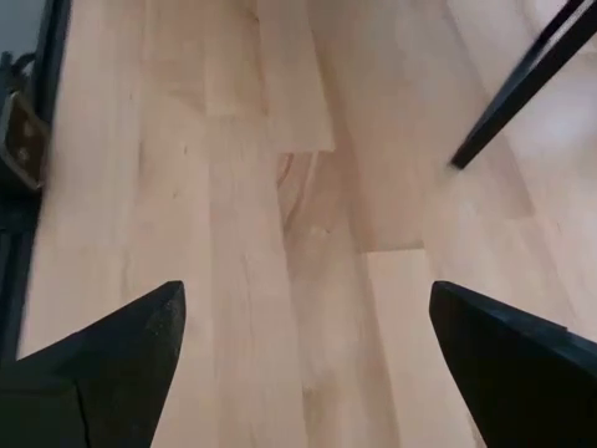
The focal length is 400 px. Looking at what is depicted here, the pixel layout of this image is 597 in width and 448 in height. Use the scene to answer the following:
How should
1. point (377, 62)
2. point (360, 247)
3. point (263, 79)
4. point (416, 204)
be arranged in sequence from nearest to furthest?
point (360, 247) → point (416, 204) → point (263, 79) → point (377, 62)

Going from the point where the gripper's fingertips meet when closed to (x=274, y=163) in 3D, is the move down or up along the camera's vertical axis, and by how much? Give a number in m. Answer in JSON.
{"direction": "up", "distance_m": 0.061}

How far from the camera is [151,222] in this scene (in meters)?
0.25

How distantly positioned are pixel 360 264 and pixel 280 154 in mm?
94

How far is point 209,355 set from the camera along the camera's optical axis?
219mm

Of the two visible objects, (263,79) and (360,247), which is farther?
(263,79)

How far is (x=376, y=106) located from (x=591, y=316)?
206 millimetres

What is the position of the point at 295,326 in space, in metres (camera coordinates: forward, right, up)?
(0.235, -0.002, -0.060)

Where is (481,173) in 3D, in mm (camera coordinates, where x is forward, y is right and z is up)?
(309, 136, 37)

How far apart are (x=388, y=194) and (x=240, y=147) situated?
108 mm

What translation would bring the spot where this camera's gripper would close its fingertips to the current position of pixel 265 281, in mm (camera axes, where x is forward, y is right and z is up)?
(134, -24, -15)

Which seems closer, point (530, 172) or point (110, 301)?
point (110, 301)

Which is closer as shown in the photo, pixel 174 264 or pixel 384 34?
pixel 174 264

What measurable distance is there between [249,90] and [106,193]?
13.1cm

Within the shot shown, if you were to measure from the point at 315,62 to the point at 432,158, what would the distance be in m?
0.12

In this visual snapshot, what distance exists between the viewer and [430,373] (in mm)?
237

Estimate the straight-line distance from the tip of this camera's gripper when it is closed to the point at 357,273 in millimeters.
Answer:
151

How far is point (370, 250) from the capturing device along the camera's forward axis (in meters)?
0.27

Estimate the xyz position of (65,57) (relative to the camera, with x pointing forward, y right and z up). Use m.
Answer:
(0.291, -0.174, 0.124)

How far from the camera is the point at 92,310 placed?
0.22 meters

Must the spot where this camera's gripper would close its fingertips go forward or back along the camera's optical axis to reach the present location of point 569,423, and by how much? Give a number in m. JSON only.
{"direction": "back", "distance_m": 0.043}

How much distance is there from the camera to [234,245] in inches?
9.83

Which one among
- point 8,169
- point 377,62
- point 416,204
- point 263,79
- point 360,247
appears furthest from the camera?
point 377,62

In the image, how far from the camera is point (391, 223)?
0.28m

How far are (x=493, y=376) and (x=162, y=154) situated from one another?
24.0 cm

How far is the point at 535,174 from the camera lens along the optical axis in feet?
1.04

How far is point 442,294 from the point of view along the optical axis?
105 millimetres
